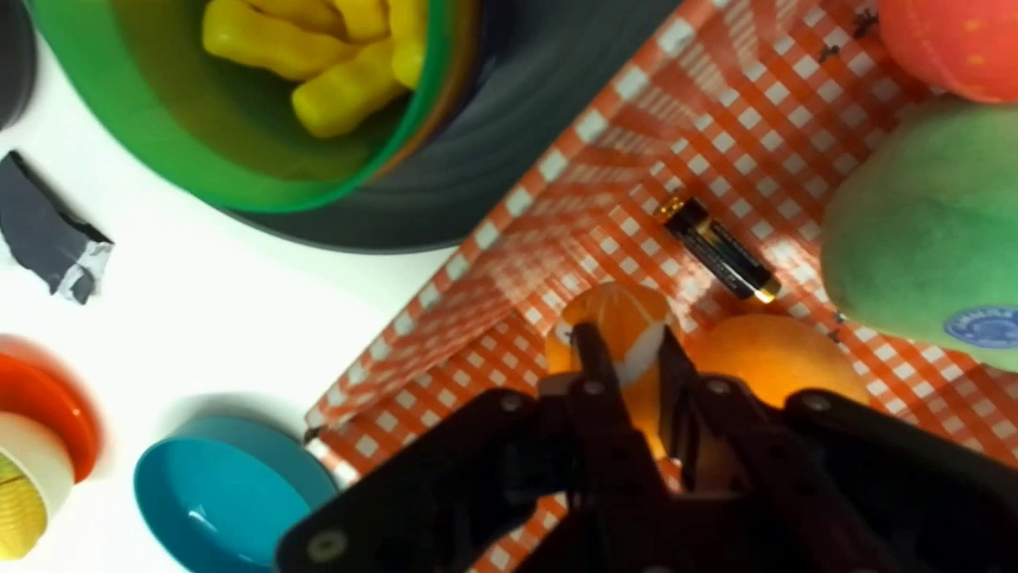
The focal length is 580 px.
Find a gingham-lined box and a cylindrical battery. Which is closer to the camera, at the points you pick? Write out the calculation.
Gingham-lined box: pixel (487, 234), depth ≈ 11.8 cm
Cylindrical battery: pixel (720, 251), depth ≈ 19.7 cm
Compare the depths: 11.8 < 19.7
Closer to the camera: gingham-lined box
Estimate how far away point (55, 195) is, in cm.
28.2
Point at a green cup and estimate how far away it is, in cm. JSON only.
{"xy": [120, 107], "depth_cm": 11.8}
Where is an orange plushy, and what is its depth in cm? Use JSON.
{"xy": [779, 359], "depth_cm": 17.6}
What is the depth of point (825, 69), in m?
0.177
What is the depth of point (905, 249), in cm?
14.1
